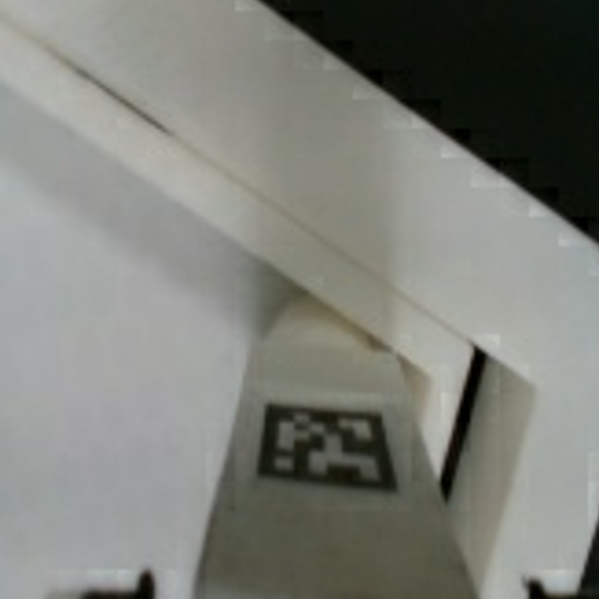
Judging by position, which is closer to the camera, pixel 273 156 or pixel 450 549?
pixel 450 549

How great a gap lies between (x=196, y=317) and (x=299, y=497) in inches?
3.13

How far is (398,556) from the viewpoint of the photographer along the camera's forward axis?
0.068 m

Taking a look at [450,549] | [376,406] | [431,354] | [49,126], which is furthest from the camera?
[49,126]

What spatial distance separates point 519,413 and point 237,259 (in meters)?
0.071

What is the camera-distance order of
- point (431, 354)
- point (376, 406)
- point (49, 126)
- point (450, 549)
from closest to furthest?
point (450, 549) → point (376, 406) → point (431, 354) → point (49, 126)

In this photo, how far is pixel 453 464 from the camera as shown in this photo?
0.496 feet

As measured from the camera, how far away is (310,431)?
0.093 meters

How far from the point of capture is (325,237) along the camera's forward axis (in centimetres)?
12.3

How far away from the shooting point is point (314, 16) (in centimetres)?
14.4

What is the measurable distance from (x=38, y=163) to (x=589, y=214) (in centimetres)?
14.0

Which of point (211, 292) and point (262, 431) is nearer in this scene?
point (262, 431)

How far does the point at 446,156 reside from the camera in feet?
0.395

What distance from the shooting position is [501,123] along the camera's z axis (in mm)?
147

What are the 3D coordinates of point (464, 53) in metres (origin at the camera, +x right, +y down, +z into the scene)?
(0.041, -0.034, 0.145)

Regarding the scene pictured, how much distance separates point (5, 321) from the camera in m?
0.151

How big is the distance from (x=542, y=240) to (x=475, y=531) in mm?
42

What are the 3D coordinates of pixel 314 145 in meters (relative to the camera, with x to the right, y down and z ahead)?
(0.003, -0.018, 0.120)

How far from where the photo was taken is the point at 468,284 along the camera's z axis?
12.3 cm

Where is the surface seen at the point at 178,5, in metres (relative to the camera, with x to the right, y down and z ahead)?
(-0.024, -0.033, 0.118)

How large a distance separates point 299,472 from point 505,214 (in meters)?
0.063

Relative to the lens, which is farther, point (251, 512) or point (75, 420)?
point (75, 420)

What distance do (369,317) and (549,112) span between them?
0.060m
